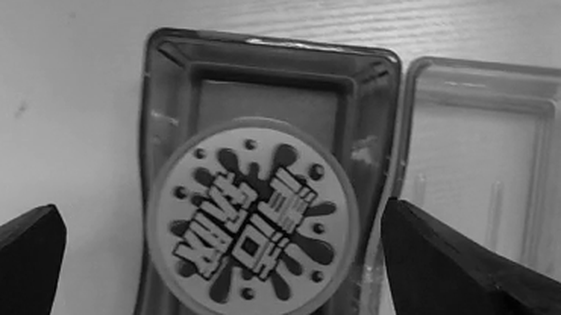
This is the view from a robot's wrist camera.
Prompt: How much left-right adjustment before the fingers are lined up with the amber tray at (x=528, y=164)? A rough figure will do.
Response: 0.12 meters to the right.

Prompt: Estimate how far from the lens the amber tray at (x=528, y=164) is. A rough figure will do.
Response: Roughly 0.25 meters.

